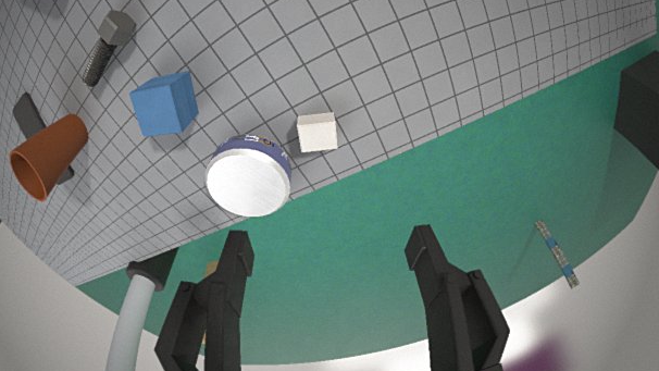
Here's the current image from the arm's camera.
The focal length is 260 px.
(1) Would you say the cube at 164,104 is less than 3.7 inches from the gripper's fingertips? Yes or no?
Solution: No
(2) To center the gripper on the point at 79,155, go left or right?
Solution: I'm going with left.
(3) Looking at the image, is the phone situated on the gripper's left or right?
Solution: That's left.
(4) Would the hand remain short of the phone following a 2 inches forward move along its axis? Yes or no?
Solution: Yes
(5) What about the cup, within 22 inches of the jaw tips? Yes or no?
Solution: Yes
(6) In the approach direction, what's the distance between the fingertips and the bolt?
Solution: Something like 4.2 inches.
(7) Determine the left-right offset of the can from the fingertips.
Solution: 2.6 inches to the left, more or less.
